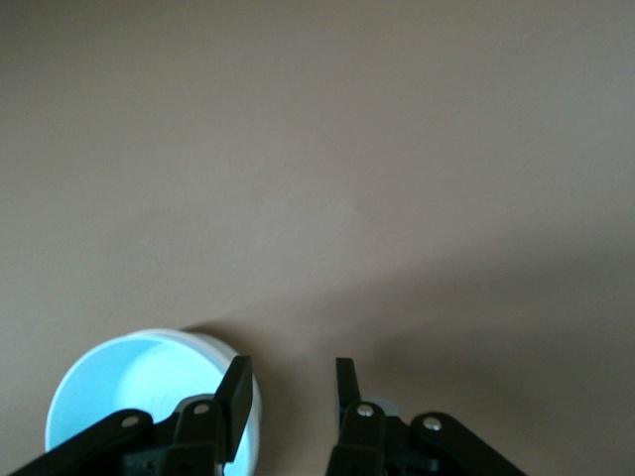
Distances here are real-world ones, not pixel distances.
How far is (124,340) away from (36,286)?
118 millimetres

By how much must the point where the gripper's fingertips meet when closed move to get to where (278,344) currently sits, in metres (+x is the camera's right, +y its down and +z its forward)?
(-0.016, 0.009, 0.087)

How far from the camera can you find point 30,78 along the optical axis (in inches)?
11.34

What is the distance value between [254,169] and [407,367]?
16.3cm

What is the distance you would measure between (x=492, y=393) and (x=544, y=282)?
75mm

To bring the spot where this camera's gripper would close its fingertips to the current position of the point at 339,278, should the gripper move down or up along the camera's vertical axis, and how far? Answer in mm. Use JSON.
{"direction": "up", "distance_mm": 35}

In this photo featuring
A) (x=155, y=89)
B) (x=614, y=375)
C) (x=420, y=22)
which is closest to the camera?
(x=614, y=375)

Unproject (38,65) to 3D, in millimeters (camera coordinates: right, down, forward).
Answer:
(-213, -131, 288)

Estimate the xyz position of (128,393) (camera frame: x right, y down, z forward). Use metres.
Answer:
(-0.122, 0.098, 0.243)

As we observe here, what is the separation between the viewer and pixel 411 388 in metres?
0.239

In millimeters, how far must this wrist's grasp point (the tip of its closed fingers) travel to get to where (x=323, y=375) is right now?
88

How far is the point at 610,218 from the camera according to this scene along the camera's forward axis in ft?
0.756

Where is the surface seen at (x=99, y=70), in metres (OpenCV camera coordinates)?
(-0.162, -0.124, 0.280)

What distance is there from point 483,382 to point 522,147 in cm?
14.8

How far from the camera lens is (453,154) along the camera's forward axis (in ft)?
0.803

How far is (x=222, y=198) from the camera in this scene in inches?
10.29

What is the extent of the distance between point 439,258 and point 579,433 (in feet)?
0.433

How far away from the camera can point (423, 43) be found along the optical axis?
251 millimetres

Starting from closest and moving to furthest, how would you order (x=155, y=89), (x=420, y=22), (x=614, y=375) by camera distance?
(x=614, y=375), (x=420, y=22), (x=155, y=89)

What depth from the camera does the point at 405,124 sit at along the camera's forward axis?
0.819 feet

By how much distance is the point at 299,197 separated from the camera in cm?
25.5

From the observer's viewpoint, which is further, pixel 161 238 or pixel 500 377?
pixel 161 238

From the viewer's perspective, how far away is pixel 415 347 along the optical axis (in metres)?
0.240

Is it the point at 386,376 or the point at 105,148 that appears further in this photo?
the point at 105,148

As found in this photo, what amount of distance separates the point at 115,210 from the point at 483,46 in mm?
273

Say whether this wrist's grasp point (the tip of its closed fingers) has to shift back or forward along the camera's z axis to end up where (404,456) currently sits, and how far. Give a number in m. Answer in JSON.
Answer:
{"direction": "back", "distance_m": 0.059}
